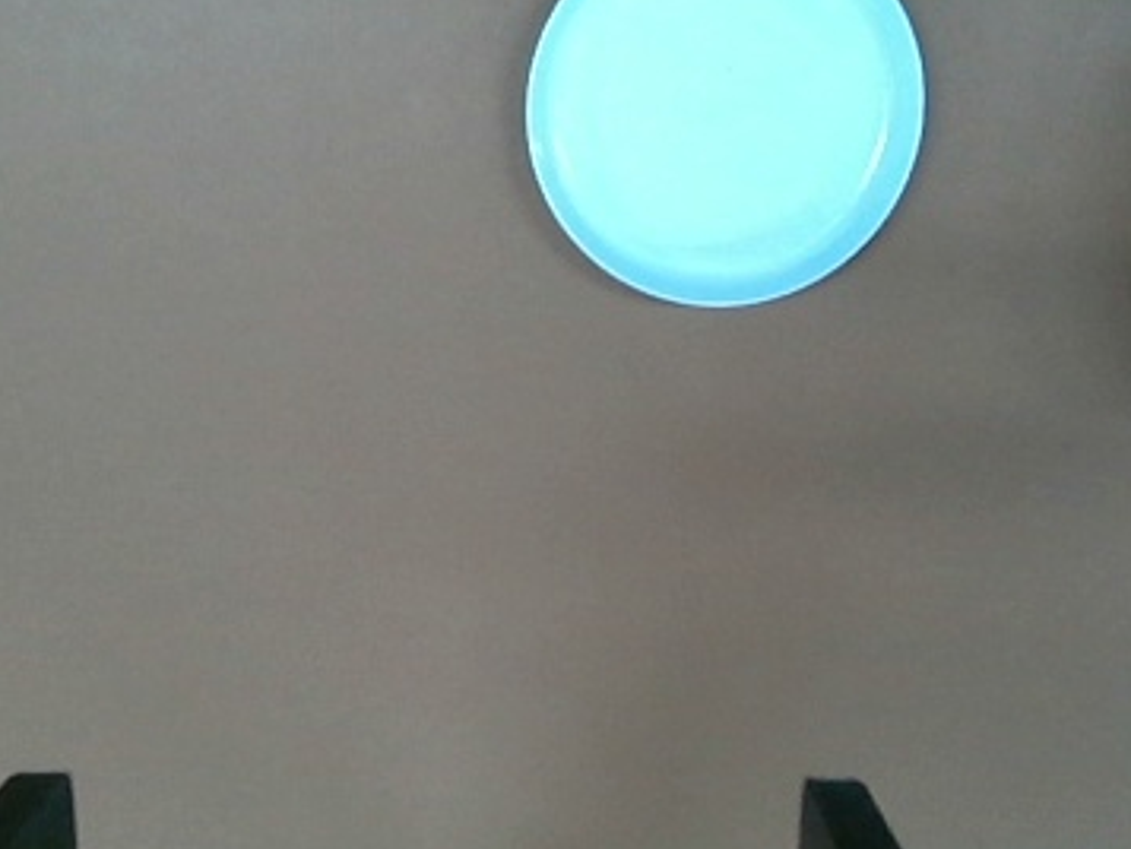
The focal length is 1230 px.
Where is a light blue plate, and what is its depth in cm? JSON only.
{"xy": [727, 102], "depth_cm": 58.5}
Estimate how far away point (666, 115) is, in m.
0.588
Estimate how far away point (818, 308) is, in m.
0.612
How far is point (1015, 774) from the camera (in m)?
0.664
